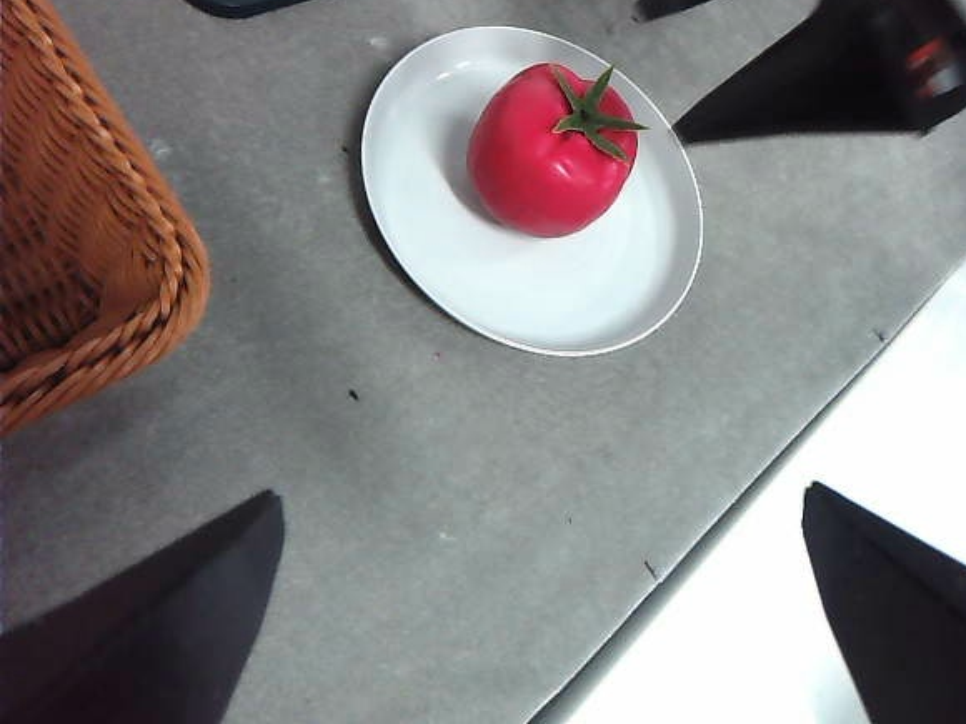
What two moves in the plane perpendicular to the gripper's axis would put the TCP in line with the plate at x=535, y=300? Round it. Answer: You'd move 0.01 metres left and 0.05 metres down.
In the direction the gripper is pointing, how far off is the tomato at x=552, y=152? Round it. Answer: Looks like 0.24 metres.
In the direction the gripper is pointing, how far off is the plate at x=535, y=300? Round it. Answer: Looks like 0.25 metres.
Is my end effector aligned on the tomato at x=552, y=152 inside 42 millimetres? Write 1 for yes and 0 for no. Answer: 1
